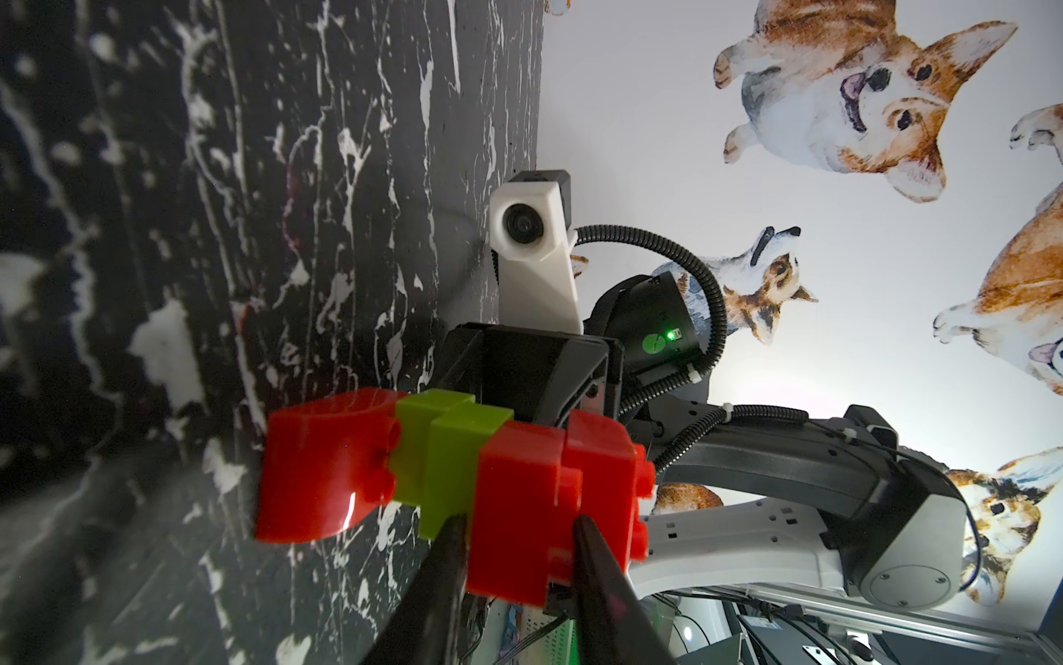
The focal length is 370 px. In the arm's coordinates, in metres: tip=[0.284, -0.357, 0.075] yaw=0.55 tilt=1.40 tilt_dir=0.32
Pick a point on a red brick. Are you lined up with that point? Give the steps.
Red brick: pixel (518, 490)
Spot straight below the gripper: (348, 502)
Gap right in the picture ≈ 0.002 m
Gap up in the picture ≈ 0.017 m
Picture right, in the arm's axes = (cos(yaw), sin(yaw)) = (cos(0.55), sin(0.55)) = (0.853, 0.523)
Picture up, in the arm's axes = (-sin(yaw), cos(yaw)) = (-0.523, 0.853)
Move = gap right × picture right + gap up × picture up = 0.002 × (0.853, 0.523) + 0.017 × (-0.523, 0.853) = (-0.007, 0.016) m
New position = tip + move = (0.284, -0.357) + (-0.007, 0.016) = (0.277, -0.341) m
Length of the move = √((-0.007)² + 0.016²) = 0.017 m
Lined up (within 0.02 m)? 0.017 < 0.02, so yes
